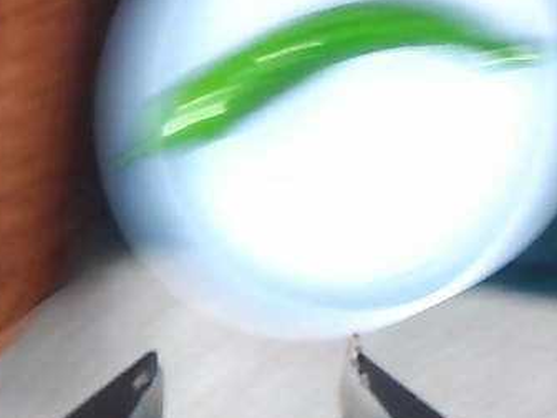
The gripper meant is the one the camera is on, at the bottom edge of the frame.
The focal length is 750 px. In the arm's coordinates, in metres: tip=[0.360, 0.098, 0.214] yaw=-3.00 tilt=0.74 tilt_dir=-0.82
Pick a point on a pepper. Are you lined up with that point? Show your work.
Pepper: pixel (305, 63)
Spot straight below the gripper: (486, 402)
Error right in the image ~ -0.058 m
Error up in the image ~ 0.137 m
Image right, in the arm's axes = (cos(yaw), sin(yaw)) = (cos(-3.00), sin(-3.00)) = (-0.990, -0.141)
Image up, in the arm's axes = (-sin(yaw), cos(yaw)) = (0.141, -0.990)
Move = error right * image right + error up * image up = -0.058 * (-0.990, -0.141) + 0.137 * (0.141, -0.990) = (0.077, -0.127) m
Goal = tip + move = (0.360, 0.098) + (0.077, -0.127) = (0.437, -0.029) m
Distance to move = sqrt(0.077**2 + (-0.127)**2) = 0.149 m
Lined up (within 0.02 m)? 0.149 >= 0.02, so no
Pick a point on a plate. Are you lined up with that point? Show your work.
Plate: pixel (375, 231)
Spot straight below the gripper: (486, 402)
Error right in the image ~ -0.039 m
Error up in the image ~ 0.069 m
Image right, in the arm's axes = (cos(yaw), sin(yaw)) = (cos(-3.00), sin(-3.00)) = (-0.990, -0.141)
Image up, in the arm's axes = (-sin(yaw), cos(yaw)) = (0.141, -0.990)
Move = error right * image right + error up * image up = -0.039 * (-0.990, -0.141) + 0.069 * (0.141, -0.990) = (0.048, -0.063) m
Goal = tip + move = (0.360, 0.098) + (0.048, -0.063) = (0.408, 0.035) m
Distance to move = sqrt(0.048**2 + (-0.063)**2) = 0.079 m
Lined up (within 0.02 m)? 0.079 >= 0.02, so no
